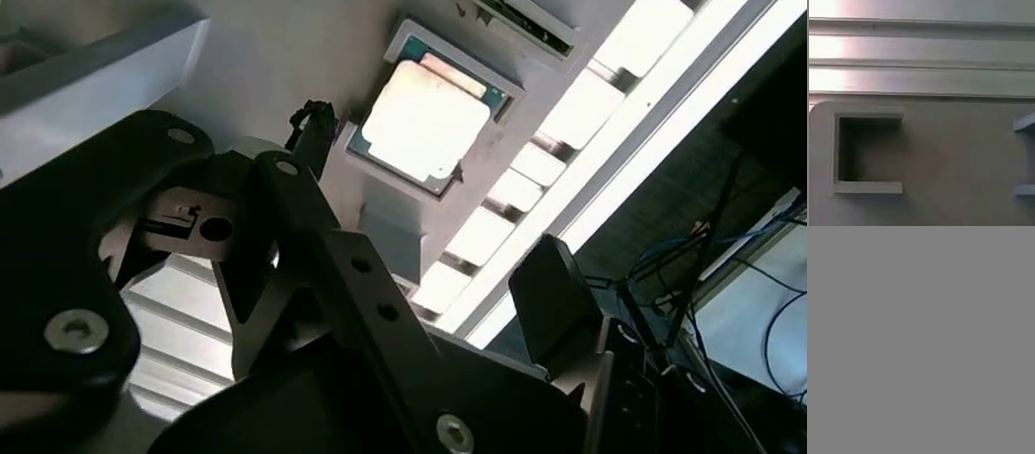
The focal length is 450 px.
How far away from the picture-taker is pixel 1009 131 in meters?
0.243

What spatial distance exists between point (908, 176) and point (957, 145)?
0.099 feet

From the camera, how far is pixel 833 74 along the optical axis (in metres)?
0.245

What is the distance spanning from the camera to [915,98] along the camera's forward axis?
0.248m

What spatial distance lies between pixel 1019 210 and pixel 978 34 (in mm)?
97

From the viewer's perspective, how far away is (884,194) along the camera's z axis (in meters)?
0.231

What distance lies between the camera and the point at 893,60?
0.251m

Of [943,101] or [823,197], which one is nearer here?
[823,197]

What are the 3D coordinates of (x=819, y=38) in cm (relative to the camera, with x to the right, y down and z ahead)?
(-5.5, -4.0, 24.8)

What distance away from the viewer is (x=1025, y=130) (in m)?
0.239

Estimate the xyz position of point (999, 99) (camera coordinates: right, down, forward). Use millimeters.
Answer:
(41, -6, 252)

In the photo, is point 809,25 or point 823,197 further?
point 809,25

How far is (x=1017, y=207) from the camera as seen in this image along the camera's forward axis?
0.777ft

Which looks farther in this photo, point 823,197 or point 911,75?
point 911,75

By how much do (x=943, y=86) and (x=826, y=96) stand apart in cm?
6.3

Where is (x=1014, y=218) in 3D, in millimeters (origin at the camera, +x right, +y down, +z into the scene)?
(48, 55, 236)

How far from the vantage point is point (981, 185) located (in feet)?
0.777

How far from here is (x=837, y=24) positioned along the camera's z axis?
0.250m

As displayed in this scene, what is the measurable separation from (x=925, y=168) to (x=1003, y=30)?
8.8cm

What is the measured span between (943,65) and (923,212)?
0.081 metres

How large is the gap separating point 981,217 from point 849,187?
0.079m
